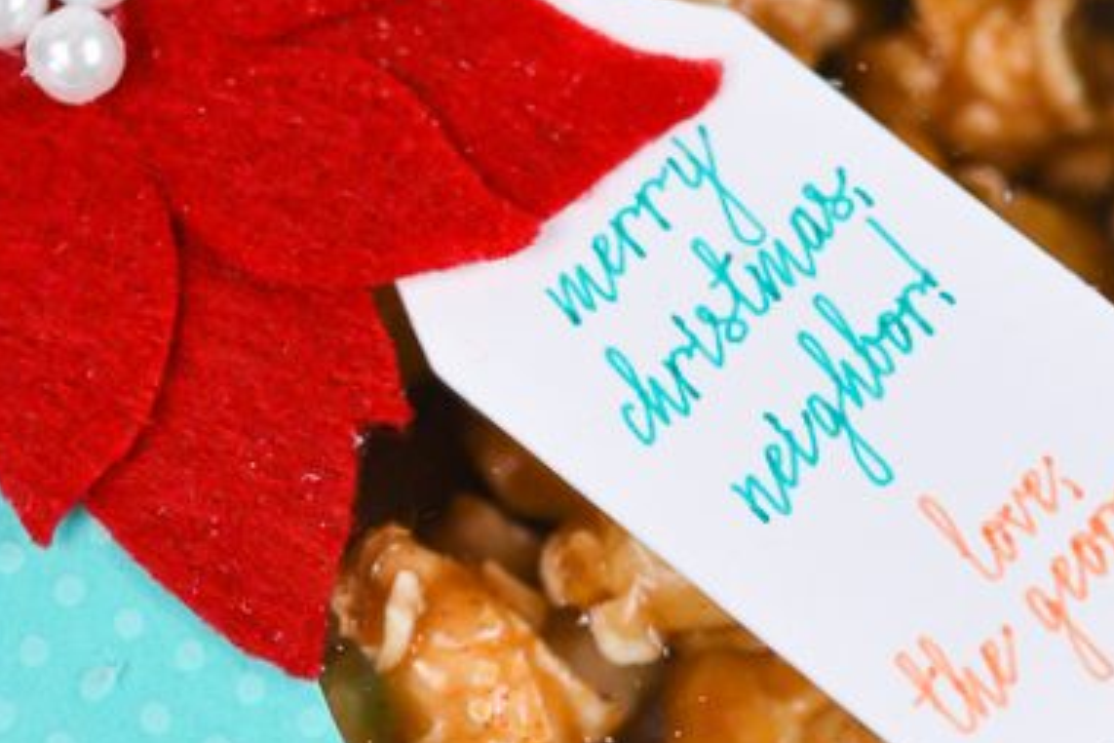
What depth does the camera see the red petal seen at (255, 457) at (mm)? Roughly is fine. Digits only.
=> 277
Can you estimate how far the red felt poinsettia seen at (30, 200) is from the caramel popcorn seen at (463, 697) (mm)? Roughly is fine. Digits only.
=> 55
